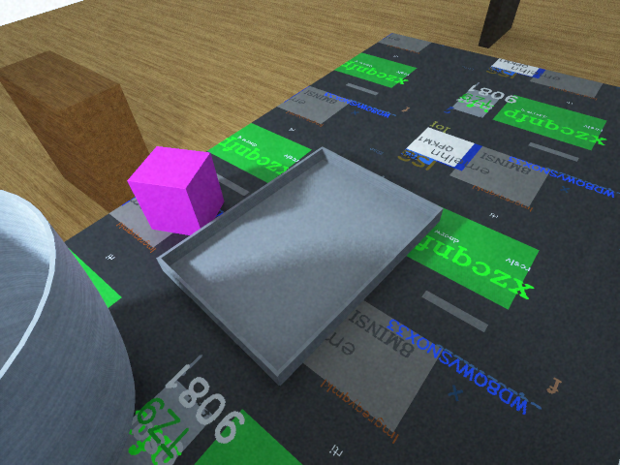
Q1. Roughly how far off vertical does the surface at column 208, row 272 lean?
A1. Around 90°

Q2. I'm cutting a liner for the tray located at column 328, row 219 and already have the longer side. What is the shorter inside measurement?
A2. Around 0.16 m

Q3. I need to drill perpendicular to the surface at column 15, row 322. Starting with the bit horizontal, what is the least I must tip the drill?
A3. Around 14°

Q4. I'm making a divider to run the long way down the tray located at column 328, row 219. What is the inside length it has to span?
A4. Around 0.22 m

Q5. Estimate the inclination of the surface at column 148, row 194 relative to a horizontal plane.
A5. Around 90°

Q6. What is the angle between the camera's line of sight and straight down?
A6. Around 42°

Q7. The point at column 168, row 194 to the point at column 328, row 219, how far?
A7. Around 0.16 m

